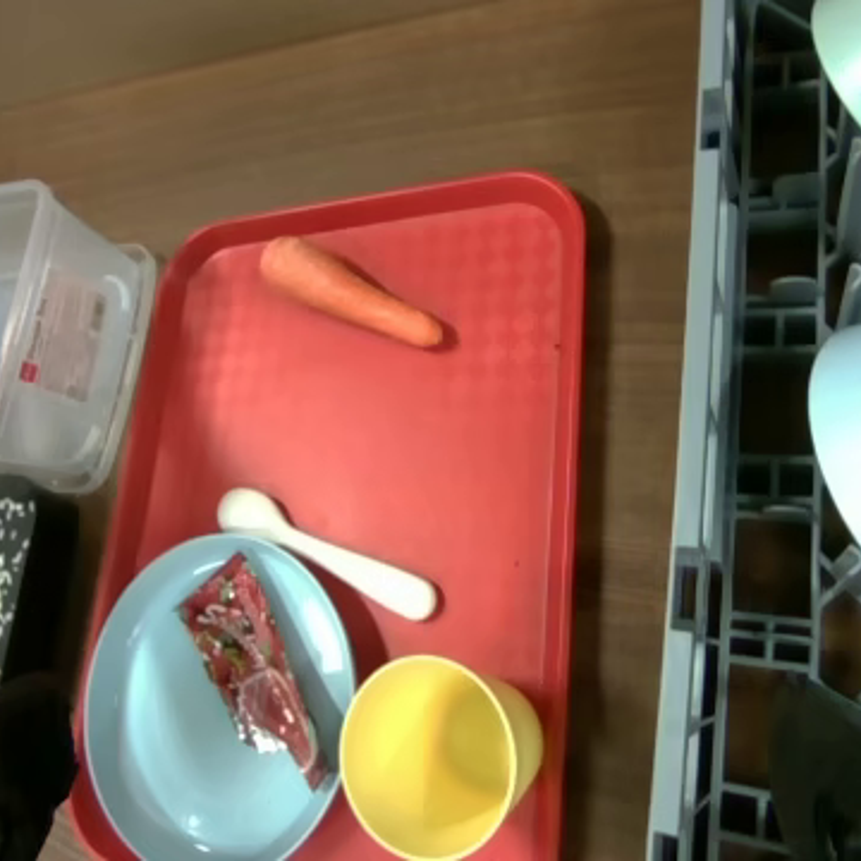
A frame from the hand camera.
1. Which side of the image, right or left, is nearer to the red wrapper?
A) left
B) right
A
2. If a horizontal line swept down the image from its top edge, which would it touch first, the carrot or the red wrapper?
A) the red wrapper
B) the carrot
B
